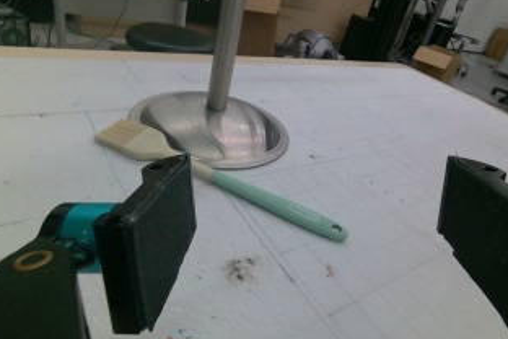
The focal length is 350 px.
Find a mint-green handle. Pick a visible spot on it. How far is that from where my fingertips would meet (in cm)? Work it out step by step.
Where the fingertips would meet: pixel (313, 183), depth ≈ 11.4 cm
Mint-green handle: pixel (289, 211), depth ≈ 25.2 cm
Ahead = object depth − fingertip depth = 25.2 − 11.4 = 13.8 cm
Right of the fingertips ≈ -0.6 cm
Down from the fingertips ≈ 2.9 cm
Distance = √(ahead² + right² + down²) = √(13.8² + (-0.6)² + 2.9²) = 14.1 cm
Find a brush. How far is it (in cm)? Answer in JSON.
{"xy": [131, 137], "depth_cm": 28.4}
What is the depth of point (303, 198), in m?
0.279
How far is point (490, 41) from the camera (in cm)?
462.1
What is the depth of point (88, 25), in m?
2.044
